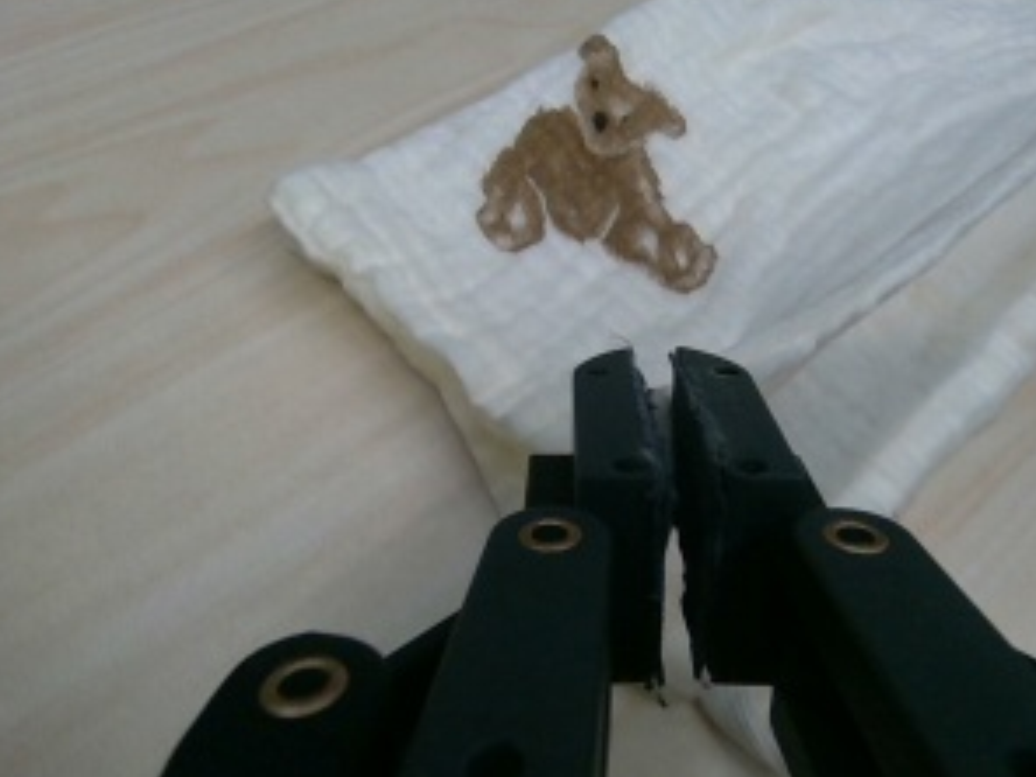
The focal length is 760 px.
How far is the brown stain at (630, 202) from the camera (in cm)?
20.1
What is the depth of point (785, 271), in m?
0.187
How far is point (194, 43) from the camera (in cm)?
22.0
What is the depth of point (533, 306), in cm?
17.1
